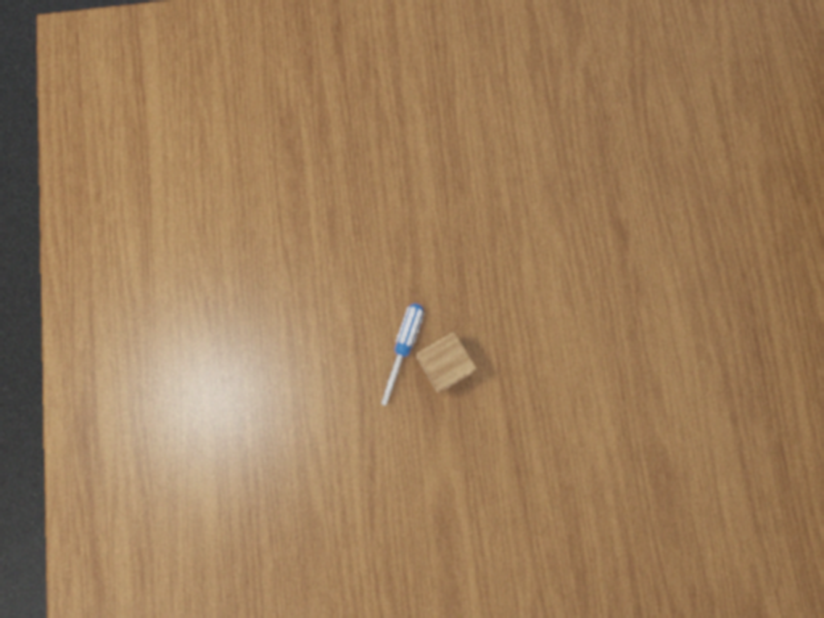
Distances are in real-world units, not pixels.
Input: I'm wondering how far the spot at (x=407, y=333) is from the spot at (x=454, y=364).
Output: 0.05 meters
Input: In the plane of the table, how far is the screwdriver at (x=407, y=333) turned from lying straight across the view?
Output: 71°
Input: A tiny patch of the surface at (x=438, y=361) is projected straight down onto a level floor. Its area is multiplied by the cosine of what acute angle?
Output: 0°
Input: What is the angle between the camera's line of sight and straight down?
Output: 11°
